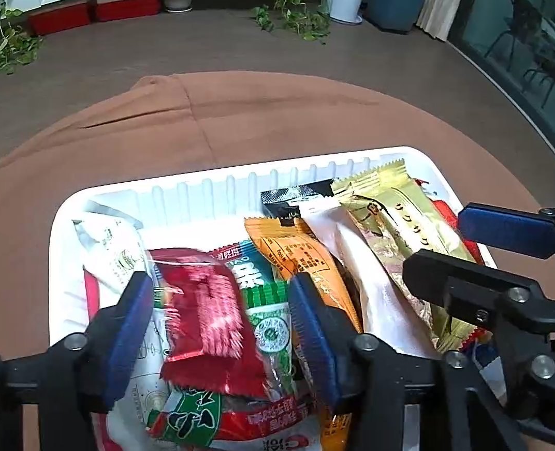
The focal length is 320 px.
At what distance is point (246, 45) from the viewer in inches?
50.07

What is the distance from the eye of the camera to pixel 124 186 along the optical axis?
0.550 feet

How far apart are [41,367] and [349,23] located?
2089 millimetres

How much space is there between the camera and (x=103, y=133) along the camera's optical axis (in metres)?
0.226

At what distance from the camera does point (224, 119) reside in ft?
0.846

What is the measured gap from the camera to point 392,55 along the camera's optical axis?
152.3 centimetres

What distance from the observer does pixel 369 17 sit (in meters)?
1.716

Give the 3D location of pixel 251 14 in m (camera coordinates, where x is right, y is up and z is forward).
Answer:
(-0.099, 1.141, 1.476)

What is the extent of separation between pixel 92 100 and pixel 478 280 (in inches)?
46.92

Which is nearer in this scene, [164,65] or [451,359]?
[451,359]

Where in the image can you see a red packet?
[209, 323]

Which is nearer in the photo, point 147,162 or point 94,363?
point 94,363

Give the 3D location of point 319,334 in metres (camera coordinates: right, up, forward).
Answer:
(0.012, -0.030, 0.085)

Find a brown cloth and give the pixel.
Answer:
[127, 126]

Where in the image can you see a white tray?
(64, 230)

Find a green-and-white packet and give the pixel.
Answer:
[272, 333]

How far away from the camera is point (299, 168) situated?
0.641 feet

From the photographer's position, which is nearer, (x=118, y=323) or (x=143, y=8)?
(x=118, y=323)

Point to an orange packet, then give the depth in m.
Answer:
(297,256), 0.144 m

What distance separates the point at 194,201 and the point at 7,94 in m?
1.353

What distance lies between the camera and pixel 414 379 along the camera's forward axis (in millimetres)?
66

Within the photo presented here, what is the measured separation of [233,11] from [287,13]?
0.332 metres
